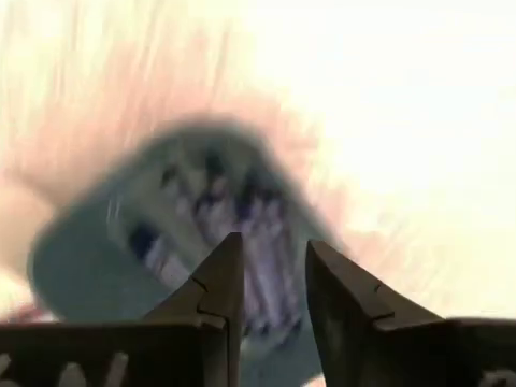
In the tool frame, the blue-grey tray at (89, 258) is offset from the fingertips by 9cm left, 4cm down and 6cm forward.
